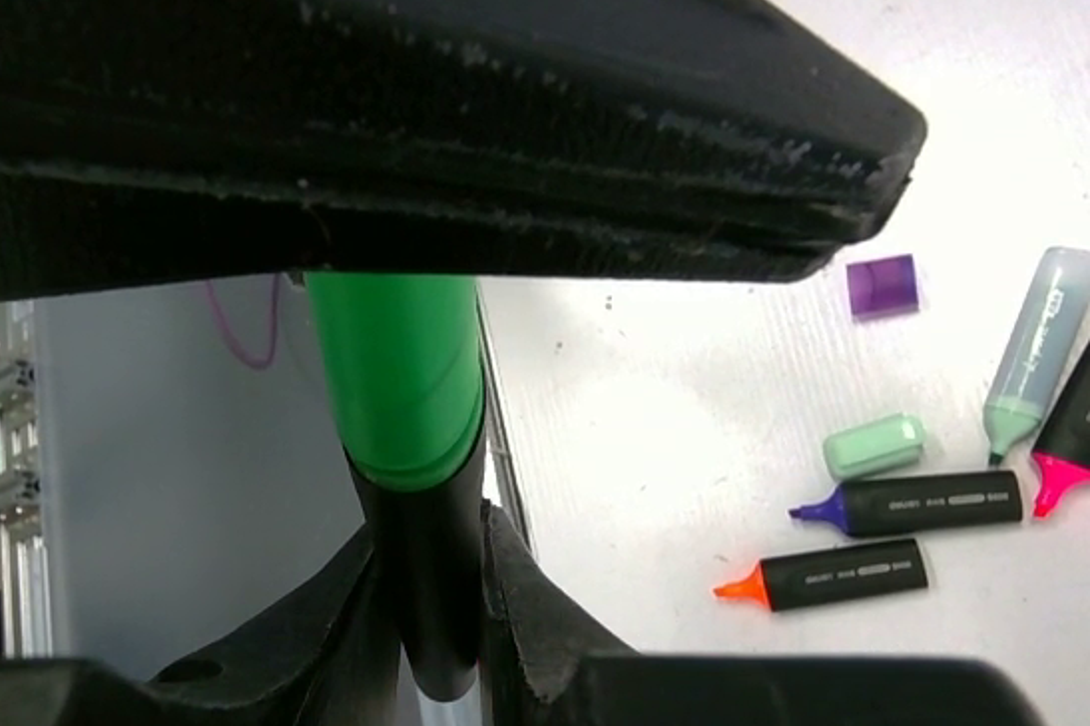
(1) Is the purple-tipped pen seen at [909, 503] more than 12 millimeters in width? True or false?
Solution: true
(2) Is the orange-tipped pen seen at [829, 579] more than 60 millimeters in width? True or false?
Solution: false
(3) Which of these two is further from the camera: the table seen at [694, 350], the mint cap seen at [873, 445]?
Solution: The table is further away.
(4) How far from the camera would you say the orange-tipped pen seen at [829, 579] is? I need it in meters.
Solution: Somewhere near 0.384 meters.
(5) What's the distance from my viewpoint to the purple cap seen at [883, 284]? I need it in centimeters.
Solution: It's 38.9 centimeters away.
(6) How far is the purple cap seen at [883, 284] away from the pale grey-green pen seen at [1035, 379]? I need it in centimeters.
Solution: I'd say 8.0 centimeters.
